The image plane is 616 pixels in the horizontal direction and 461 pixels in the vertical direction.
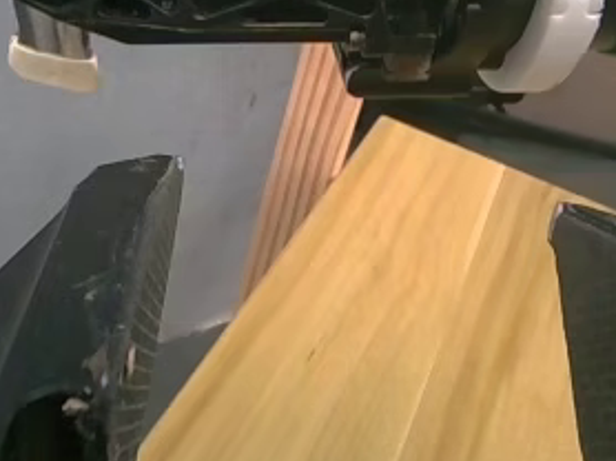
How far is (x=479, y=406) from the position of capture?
16.80 inches

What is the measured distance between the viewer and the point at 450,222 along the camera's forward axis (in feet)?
1.787

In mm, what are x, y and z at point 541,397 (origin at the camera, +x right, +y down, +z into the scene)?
(113, 80, 434)

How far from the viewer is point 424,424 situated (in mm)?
415

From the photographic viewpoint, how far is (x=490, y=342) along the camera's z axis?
46.2 cm

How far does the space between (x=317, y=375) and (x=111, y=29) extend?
302mm

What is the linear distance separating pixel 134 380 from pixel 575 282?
0.053 m

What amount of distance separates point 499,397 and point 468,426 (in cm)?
2.6

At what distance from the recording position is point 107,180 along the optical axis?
0.086m

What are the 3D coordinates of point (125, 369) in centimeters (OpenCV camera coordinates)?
(-1.4, 1.0, 6.8)

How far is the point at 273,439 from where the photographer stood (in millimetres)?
399

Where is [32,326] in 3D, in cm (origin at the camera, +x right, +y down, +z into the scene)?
(-2.1, 0.7, 6.9)

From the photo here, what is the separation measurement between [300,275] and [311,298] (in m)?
0.019

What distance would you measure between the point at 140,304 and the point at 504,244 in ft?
1.556

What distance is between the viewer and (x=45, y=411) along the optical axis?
64mm

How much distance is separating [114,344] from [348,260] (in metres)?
0.437

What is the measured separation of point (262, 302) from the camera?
0.467 metres

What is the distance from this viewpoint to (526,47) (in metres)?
0.162
